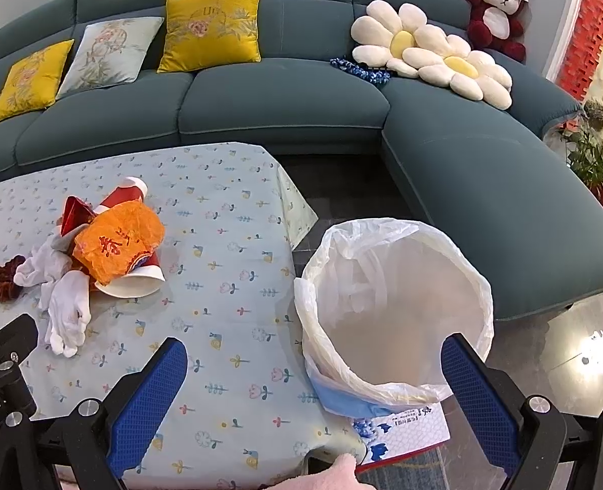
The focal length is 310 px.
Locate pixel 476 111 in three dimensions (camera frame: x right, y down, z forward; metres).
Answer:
(0.641, -0.502, 0.960)

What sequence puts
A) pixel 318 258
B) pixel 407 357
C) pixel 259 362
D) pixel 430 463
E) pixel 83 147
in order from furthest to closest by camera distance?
pixel 83 147, pixel 430 463, pixel 407 357, pixel 318 258, pixel 259 362

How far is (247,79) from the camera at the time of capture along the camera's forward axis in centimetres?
97.4

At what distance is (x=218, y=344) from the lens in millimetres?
331

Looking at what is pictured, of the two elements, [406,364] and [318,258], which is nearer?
[318,258]

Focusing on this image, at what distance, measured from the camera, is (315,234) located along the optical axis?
107.0 cm

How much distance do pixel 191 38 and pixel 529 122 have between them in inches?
59.40

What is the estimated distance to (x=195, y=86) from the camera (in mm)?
974

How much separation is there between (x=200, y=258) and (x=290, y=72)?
2.928 ft

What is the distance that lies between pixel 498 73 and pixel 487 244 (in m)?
1.088

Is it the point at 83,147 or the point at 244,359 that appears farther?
the point at 83,147

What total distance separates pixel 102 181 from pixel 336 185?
917mm

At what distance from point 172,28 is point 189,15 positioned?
86 millimetres

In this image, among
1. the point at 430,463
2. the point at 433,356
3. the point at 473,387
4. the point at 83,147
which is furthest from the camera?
the point at 83,147

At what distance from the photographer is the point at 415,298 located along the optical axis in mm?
491

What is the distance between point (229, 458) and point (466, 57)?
65.73 inches

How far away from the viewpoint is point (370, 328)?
1.715 feet

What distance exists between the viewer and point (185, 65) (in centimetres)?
106.7

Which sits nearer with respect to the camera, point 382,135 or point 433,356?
point 433,356

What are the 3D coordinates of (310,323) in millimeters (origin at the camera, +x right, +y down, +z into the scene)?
(9, 81, 318)

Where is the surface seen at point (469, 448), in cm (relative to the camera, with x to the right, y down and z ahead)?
(43.1, 52.9, 60.1)

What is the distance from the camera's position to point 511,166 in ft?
2.345

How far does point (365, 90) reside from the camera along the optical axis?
1000mm
